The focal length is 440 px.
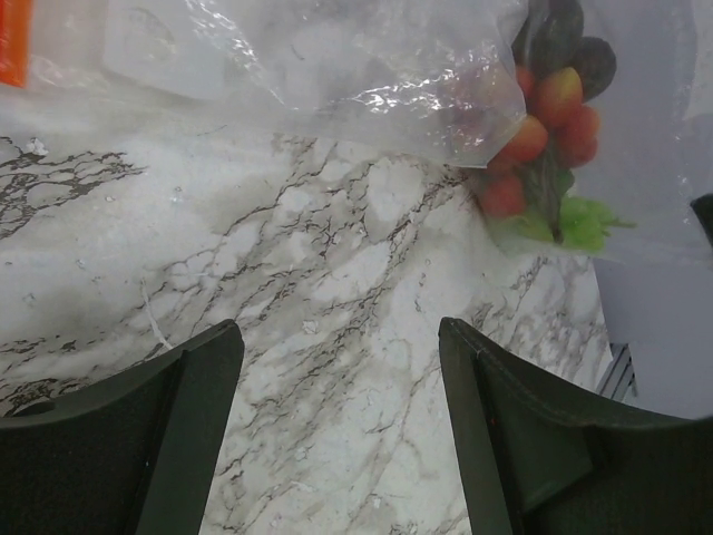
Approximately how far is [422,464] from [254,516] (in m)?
0.14

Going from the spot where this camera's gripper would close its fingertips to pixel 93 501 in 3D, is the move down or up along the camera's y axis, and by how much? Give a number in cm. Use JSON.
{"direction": "down", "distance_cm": 1.6}

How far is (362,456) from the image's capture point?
0.877ft

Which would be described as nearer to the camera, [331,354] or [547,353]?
[331,354]

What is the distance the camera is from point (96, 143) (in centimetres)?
17.6

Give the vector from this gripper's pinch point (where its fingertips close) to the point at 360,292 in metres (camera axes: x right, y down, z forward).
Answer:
(0.007, -0.006, 0.128)

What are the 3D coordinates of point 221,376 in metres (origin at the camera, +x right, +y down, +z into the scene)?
(-0.040, 0.030, 0.126)

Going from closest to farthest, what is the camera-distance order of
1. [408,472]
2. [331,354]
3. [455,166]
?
[331,354] < [408,472] < [455,166]

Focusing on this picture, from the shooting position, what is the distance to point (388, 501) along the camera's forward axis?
281 millimetres

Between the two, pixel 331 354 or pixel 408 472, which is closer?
pixel 331 354

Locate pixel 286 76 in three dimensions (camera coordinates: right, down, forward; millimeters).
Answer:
(-42, -113, 249)

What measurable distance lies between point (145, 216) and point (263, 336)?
80mm

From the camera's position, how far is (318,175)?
25.9 centimetres

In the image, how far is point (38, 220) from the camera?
160 mm

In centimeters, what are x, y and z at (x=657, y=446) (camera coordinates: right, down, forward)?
(3.1, 1.8, 4.5)

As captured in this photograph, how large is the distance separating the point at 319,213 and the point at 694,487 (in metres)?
0.23

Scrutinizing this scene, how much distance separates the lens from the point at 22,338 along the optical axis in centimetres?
15.4

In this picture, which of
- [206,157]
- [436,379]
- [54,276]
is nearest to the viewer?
[54,276]

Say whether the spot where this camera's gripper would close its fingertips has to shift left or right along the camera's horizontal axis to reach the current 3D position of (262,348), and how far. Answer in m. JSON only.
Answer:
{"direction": "left", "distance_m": 0.043}

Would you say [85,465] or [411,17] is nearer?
[85,465]

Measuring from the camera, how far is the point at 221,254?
211 millimetres

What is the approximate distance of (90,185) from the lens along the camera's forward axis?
17.3 centimetres

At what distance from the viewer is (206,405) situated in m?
0.11

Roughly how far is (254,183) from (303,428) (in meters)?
0.13

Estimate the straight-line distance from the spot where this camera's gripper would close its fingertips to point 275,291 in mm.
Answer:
91

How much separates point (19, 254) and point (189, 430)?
0.11 m

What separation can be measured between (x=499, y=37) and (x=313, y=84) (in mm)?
135
